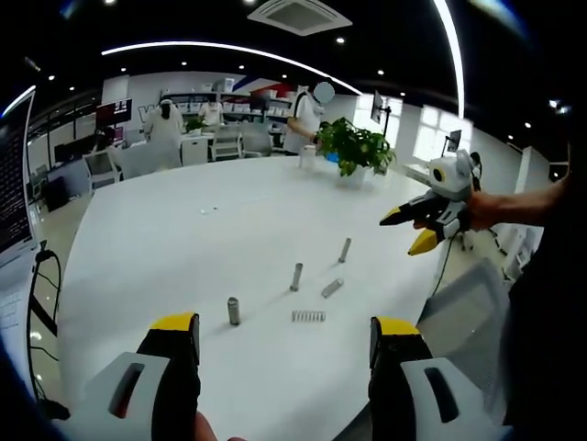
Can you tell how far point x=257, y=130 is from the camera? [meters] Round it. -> 2.30 meters.
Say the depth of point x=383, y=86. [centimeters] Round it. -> 378 centimeters.
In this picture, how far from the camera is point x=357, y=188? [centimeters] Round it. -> 92 centimeters.
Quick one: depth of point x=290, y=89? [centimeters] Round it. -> 537 centimeters.
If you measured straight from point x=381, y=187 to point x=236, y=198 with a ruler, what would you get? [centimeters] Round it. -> 82 centimeters.
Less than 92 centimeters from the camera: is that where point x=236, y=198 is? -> Yes.
